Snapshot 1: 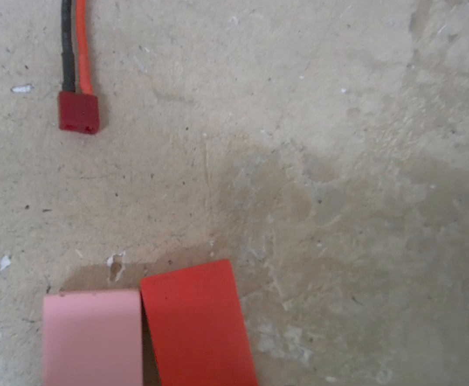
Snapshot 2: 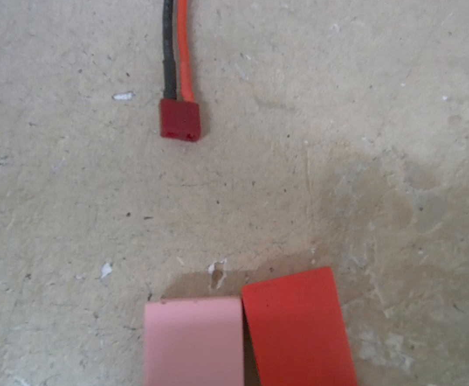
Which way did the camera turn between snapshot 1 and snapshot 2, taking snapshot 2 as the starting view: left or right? Right.
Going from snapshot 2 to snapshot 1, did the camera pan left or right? Right.
